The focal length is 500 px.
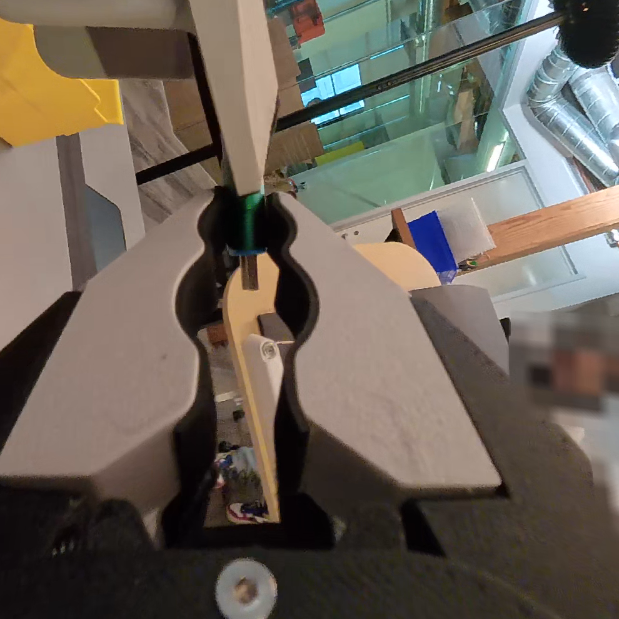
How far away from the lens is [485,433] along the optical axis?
0.250 feet

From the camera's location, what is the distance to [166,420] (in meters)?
0.071

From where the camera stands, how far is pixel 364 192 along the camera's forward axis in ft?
16.290

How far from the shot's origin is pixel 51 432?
6.7cm

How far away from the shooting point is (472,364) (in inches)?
3.41

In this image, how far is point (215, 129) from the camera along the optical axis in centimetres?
13.1

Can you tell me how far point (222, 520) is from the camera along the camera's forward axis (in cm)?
237.0

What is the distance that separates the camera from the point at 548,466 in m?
0.074

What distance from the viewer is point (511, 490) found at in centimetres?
7.0
